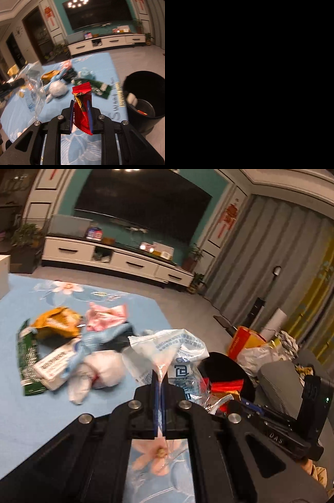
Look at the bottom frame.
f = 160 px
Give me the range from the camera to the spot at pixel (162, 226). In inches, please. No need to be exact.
Maybe 70 inches.

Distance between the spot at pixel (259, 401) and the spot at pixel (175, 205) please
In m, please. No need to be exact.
roughly 2.34 meters

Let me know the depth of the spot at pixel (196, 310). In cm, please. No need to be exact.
The spot at pixel (196, 310) sits about 212 centimeters away.

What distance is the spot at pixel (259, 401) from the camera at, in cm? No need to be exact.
77 centimeters.

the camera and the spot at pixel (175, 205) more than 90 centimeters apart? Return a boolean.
true

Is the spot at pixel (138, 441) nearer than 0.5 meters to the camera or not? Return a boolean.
true

